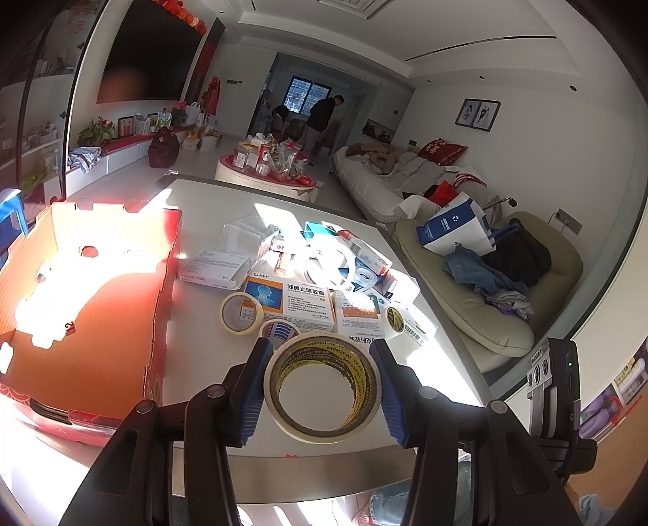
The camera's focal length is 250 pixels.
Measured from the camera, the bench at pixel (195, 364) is 9 inches away.
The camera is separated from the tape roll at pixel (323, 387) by 11 inches.
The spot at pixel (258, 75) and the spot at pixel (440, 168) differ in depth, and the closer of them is the spot at pixel (440, 168).
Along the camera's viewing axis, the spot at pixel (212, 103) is 117 inches out.
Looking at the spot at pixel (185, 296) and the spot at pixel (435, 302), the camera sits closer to the spot at pixel (185, 296).
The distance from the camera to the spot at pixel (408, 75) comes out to 111 inches.
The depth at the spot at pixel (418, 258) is 40 inches.
